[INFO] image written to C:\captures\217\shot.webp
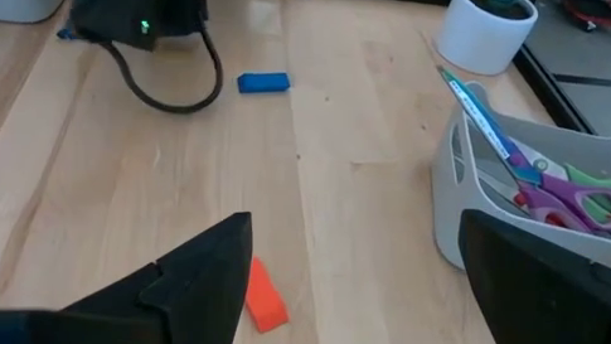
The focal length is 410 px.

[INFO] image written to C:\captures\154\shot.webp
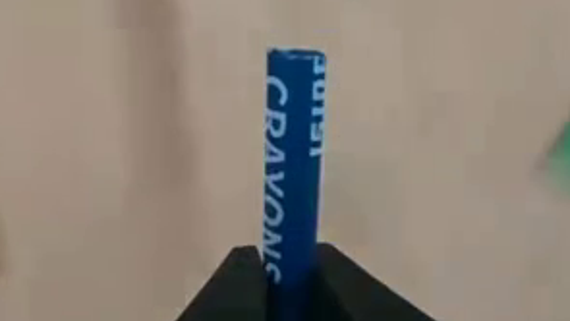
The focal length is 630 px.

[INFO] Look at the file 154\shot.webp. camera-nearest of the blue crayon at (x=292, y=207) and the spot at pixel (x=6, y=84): The blue crayon at (x=292, y=207)
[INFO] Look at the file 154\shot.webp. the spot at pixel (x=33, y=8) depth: 26.2 cm
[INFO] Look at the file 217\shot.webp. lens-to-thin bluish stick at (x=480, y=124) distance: 29.5 cm
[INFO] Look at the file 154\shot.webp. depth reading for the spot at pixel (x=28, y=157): 26.2 cm
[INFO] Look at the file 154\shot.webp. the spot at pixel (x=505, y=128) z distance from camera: 26.6 cm
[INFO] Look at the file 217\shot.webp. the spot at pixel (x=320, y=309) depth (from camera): 27.1 cm
